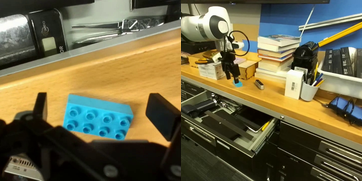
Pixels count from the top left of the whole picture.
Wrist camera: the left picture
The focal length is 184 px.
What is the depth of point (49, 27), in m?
0.322
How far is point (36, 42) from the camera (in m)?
0.330
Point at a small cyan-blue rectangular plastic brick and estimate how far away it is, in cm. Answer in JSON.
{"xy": [97, 118], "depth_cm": 19.1}
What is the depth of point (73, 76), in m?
0.191
